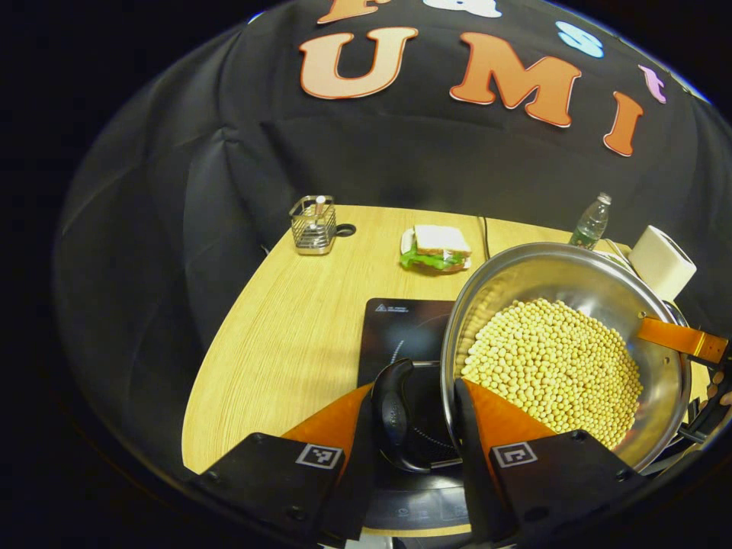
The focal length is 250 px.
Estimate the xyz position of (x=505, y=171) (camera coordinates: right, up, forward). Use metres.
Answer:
(0.372, 0.335, 0.541)

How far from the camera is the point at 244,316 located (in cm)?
41.2

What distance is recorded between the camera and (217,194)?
633mm

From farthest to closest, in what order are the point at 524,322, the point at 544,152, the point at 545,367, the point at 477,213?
the point at 477,213, the point at 544,152, the point at 524,322, the point at 545,367

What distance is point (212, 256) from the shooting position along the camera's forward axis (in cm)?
66.7

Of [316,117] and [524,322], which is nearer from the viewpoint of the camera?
[524,322]

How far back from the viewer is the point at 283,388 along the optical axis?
0.983 feet

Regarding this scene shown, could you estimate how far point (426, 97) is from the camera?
457 millimetres

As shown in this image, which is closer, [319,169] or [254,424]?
[254,424]

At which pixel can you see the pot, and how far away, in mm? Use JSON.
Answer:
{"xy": [563, 344], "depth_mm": 184}

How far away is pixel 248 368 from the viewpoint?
0.326 m

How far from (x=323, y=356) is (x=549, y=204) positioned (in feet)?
2.421

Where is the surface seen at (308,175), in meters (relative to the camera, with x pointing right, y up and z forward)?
(-0.194, 0.348, 0.701)

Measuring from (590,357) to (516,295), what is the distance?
0.125 meters

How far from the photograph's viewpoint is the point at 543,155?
17.67 inches

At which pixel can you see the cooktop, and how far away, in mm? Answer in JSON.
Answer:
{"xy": [399, 328], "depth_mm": 309}

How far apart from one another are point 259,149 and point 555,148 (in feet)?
2.853

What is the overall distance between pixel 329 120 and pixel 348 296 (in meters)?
0.547

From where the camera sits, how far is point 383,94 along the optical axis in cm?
46.9
